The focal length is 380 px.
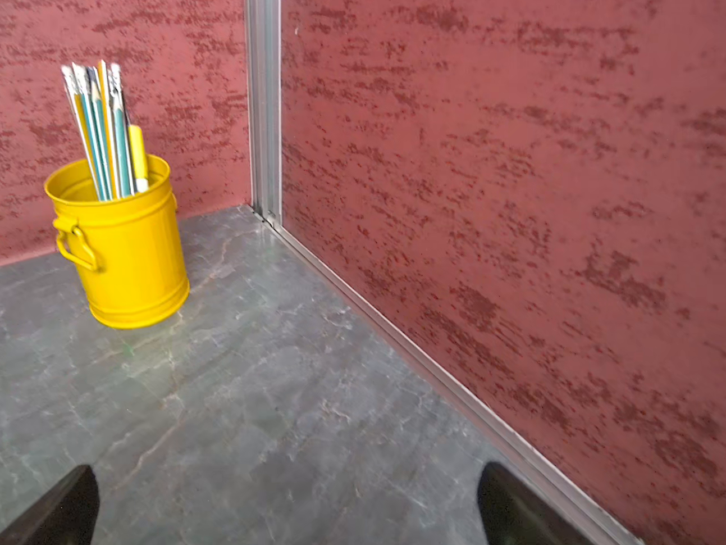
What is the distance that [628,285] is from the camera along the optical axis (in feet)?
0.845

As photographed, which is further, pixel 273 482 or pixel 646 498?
pixel 646 498

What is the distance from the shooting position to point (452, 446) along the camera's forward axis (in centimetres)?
26.8

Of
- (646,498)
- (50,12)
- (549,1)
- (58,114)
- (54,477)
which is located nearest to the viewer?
(54,477)

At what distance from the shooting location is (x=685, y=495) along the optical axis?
0.265 metres

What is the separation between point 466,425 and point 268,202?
0.381 meters

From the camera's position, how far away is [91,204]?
0.239 metres

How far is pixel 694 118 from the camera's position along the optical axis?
21.8cm

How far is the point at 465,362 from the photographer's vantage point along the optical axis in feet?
1.191

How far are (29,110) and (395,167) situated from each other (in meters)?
0.369

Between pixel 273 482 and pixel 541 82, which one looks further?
pixel 541 82

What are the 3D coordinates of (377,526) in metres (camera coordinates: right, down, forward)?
(0.006, 0.134, 0.219)

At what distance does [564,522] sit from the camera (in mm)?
83

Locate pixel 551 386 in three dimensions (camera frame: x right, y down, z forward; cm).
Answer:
(13.2, 7.7, 30.9)

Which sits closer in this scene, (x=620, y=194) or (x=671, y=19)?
(x=671, y=19)

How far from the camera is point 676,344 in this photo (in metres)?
0.248

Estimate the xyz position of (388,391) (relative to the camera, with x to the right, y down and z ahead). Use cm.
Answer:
(1.7, 8.4, 29.5)

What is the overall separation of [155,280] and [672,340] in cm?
35.0

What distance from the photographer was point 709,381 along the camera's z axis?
24.3cm

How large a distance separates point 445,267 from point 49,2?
434 mm

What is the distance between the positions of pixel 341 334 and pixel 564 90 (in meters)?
0.219

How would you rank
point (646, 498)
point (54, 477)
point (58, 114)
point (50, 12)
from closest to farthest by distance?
point (54, 477) → point (646, 498) → point (50, 12) → point (58, 114)

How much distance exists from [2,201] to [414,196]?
0.425 meters
